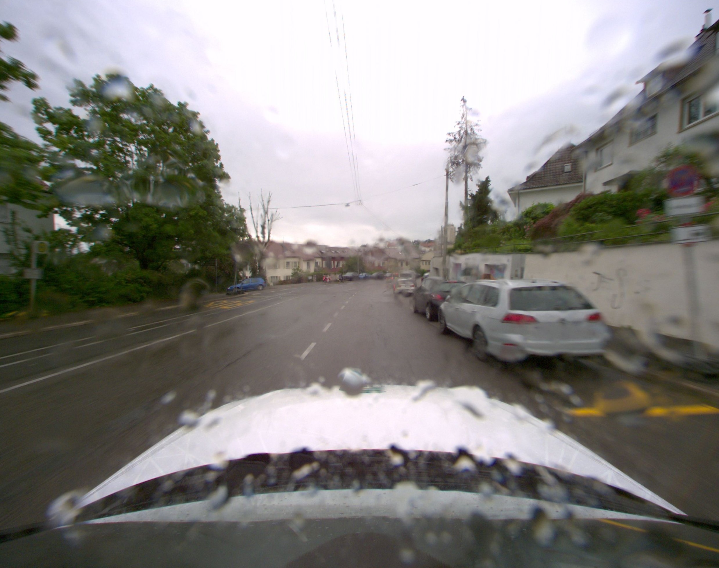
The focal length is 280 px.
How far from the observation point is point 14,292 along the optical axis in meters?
9.23

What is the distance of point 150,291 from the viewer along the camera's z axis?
14932mm

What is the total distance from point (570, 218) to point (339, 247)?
211ft

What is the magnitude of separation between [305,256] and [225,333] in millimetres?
54032

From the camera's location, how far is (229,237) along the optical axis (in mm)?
18194

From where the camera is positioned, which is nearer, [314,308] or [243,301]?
[314,308]

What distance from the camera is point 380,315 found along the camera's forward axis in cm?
1163

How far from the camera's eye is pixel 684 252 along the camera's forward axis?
5.89 m

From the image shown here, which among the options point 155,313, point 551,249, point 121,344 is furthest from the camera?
point 155,313

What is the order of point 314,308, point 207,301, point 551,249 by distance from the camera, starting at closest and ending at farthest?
1. point 551,249
2. point 314,308
3. point 207,301

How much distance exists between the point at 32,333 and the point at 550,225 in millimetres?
19031

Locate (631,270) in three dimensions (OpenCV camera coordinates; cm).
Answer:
(674, -33, 702)

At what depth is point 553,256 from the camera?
9.98m

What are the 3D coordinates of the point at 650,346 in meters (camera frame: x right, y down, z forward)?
(5.33, 1.12, 5.22)

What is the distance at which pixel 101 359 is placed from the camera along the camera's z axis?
534cm

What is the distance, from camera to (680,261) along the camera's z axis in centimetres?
594

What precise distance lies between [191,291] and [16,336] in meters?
11.2

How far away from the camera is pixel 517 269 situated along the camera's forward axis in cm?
1284

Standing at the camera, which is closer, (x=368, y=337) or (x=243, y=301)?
(x=368, y=337)

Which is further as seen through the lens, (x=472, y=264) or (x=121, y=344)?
(x=472, y=264)

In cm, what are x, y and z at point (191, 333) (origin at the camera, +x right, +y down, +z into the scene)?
(-470, 135, 790)

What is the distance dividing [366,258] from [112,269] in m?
62.9

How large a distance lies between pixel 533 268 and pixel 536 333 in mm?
8208
